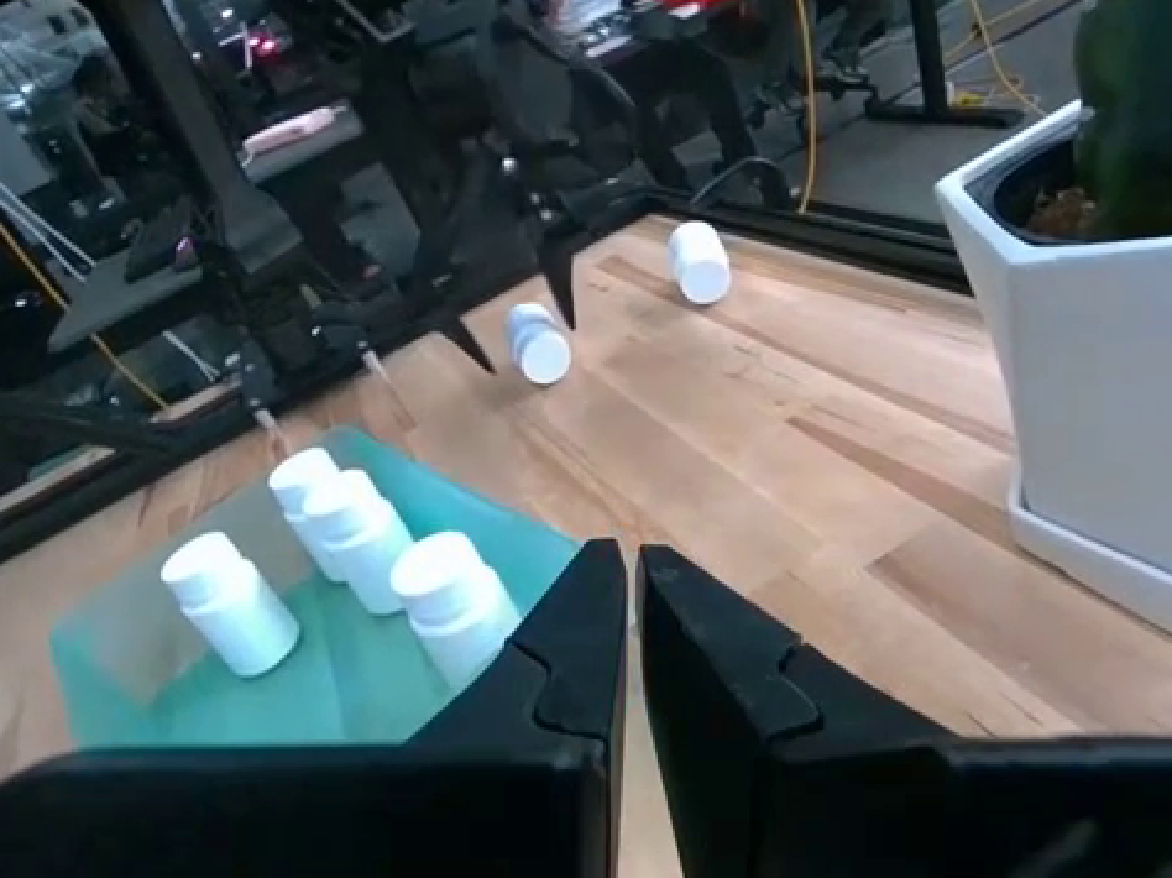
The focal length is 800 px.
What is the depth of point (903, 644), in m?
0.287
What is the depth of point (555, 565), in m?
0.301
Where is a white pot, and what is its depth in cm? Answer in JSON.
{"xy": [1168, 335], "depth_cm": 20.0}
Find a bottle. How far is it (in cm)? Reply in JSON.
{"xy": [233, 607], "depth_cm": 39.6}
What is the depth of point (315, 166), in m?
1.148
